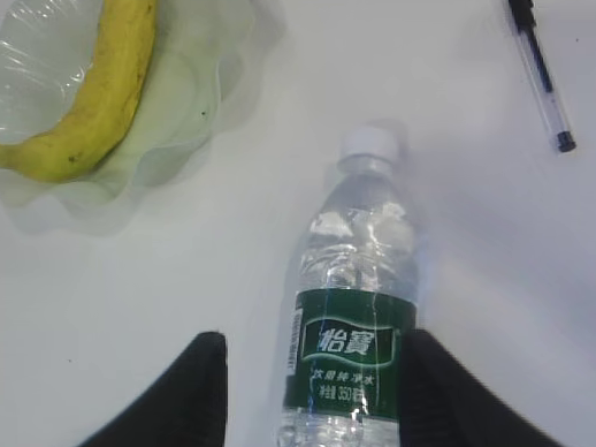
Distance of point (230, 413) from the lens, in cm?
31.9 cm
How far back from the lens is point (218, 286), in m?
0.351 m
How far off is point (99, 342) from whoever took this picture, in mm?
365 mm
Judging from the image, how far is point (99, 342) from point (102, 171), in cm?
12.3 cm
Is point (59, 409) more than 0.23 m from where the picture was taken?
yes
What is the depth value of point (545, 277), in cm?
28.8 cm
